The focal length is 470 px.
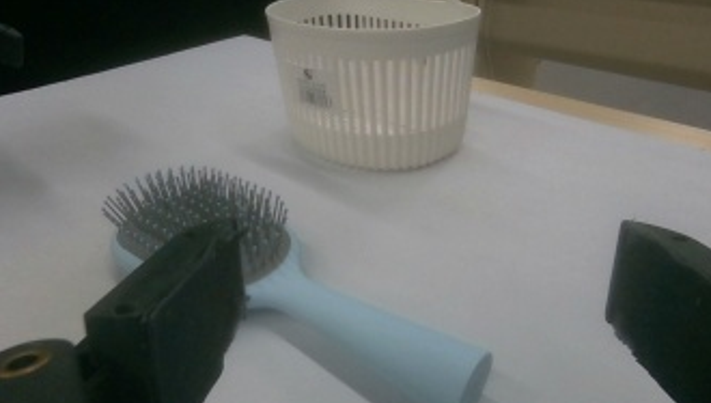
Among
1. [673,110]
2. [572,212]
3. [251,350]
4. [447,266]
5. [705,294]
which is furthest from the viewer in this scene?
[673,110]

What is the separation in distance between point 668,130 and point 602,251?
26.4 cm

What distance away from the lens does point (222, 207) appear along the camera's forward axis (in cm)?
24.9

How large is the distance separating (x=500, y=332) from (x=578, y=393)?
0.133 ft

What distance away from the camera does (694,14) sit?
133.6 centimetres

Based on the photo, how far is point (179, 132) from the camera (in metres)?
0.43

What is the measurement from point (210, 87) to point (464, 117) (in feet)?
1.00

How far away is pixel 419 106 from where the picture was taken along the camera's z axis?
12.49 inches

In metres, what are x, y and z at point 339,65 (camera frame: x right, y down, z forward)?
(-0.010, -0.089, 0.309)

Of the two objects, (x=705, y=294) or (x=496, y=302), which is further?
(x=496, y=302)

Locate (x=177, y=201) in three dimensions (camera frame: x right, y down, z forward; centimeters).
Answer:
(-9.4, 0.0, 25.5)

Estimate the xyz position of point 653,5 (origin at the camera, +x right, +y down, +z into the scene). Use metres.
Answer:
(0.928, -0.610, 1.405)

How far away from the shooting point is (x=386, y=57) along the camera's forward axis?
29.5 centimetres

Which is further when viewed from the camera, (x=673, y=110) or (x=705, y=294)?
(x=673, y=110)

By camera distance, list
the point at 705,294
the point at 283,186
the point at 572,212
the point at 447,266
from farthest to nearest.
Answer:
the point at 283,186 → the point at 572,212 → the point at 447,266 → the point at 705,294

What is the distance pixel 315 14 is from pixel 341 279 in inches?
10.05

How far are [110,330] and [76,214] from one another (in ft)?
0.98

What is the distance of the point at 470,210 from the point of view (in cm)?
29.6

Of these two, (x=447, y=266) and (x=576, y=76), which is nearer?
(x=447, y=266)

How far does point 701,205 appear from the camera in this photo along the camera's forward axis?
0.933 ft

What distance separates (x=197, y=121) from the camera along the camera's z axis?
448 millimetres

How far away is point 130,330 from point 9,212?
333mm

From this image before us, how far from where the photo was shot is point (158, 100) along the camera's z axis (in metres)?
0.50
